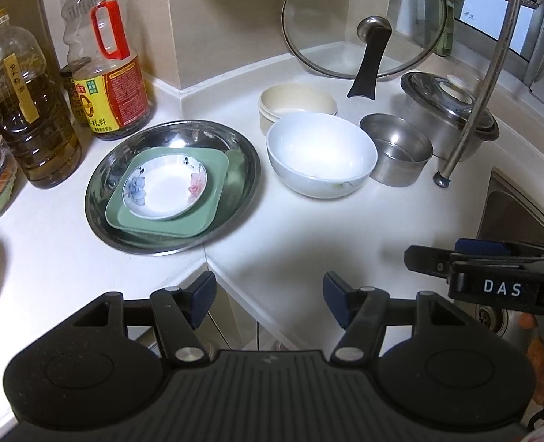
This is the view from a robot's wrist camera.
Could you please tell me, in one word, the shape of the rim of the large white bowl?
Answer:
Round
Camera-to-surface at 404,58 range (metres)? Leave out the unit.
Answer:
0.497
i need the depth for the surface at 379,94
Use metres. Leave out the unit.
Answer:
0.511
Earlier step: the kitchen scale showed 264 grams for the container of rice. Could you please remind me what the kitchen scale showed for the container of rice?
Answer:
The kitchen scale showed 264 grams.
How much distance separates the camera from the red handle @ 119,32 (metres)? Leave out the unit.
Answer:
0.266
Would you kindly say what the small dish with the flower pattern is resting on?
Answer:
On the green plate
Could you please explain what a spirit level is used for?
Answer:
A spirit level is used to check whether a surface is perfectly horizontal or vertical.
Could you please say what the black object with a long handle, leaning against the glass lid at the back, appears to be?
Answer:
A black ladle or serving spoon
